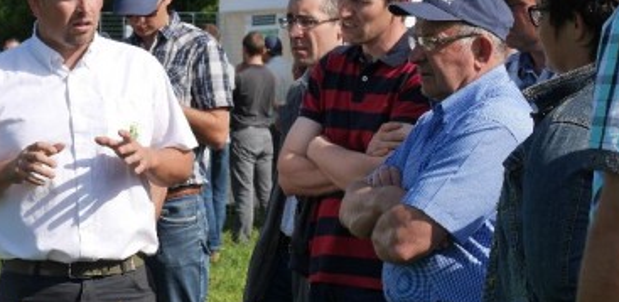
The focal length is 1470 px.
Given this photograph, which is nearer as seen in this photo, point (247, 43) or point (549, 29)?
point (549, 29)

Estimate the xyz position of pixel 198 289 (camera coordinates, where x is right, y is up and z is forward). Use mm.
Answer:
(-451, -561, 5965)

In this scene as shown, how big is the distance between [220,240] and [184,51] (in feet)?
19.0

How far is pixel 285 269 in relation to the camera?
549 cm

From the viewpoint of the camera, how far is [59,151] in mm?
4378

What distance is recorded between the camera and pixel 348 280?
4598 millimetres

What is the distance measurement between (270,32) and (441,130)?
13.9 metres

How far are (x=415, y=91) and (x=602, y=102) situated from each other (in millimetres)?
2021

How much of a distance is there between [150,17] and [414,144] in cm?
251

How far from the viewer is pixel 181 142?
16.0ft

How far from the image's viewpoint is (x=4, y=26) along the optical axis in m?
56.6

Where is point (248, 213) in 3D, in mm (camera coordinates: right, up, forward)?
(-545, -560, 13231)

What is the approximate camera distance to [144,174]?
472 centimetres

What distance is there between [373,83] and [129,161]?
0.81 meters

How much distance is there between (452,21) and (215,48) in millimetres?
2462

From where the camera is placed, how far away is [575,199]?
298cm

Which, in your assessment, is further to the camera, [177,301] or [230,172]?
[230,172]

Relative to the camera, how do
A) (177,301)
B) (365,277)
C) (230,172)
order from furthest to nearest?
(230,172)
(177,301)
(365,277)

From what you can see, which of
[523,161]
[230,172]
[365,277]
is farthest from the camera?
[230,172]

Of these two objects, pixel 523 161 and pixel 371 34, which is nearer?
pixel 523 161

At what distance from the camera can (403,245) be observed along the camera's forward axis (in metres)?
3.82

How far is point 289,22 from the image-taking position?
6.18 metres

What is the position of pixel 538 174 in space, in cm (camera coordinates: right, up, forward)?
(47, -5, 305)
